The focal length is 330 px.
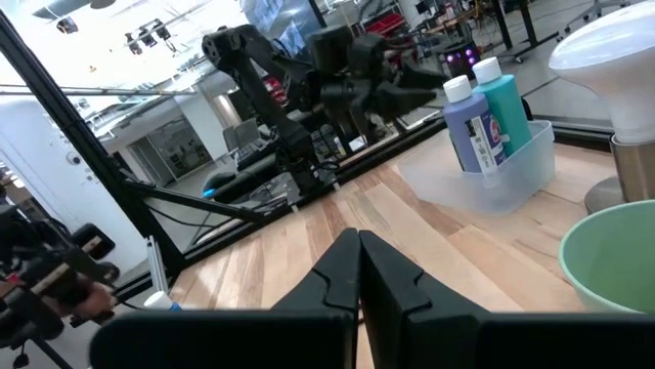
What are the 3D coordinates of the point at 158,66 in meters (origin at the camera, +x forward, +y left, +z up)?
(4.142, 2.130, 1.510)

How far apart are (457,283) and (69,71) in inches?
193.97

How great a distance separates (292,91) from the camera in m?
0.596

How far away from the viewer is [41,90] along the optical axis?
0.635 m

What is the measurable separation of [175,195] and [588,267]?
29.10 inches

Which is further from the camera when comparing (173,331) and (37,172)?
(37,172)

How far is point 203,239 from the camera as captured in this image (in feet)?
2.832

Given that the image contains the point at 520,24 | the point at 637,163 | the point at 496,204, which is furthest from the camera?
the point at 520,24

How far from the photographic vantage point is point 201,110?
440.9 centimetres

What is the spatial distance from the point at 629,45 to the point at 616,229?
0.134 metres

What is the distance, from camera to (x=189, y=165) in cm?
446.8

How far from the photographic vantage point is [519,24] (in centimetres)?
460.4

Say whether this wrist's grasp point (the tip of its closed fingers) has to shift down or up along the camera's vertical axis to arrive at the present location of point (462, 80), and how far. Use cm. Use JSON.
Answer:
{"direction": "up", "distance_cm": 13.6}

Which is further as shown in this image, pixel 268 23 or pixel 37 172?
pixel 37 172

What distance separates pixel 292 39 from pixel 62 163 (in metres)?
3.660

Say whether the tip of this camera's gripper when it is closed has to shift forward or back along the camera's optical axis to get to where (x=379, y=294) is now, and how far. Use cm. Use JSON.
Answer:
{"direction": "back", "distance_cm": 3.4}

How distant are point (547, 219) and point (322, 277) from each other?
371 millimetres

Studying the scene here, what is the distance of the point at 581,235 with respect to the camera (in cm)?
18.0

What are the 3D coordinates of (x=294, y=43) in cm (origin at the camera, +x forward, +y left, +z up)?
(116.9, 11.6, 50.4)

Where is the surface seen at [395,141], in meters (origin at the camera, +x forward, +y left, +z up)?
(0.814, -0.169, 0.108)

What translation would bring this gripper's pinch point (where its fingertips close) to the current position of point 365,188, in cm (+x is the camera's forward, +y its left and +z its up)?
(57.6, -7.0, 1.4)

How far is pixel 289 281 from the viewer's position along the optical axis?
502 millimetres

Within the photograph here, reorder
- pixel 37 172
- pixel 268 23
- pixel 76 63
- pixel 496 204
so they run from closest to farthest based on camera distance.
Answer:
pixel 496 204
pixel 268 23
pixel 37 172
pixel 76 63

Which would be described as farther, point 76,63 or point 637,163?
point 76,63

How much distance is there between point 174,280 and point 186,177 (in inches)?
158.99

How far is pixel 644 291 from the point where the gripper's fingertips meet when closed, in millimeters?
188

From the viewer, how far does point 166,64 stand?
4.166 metres
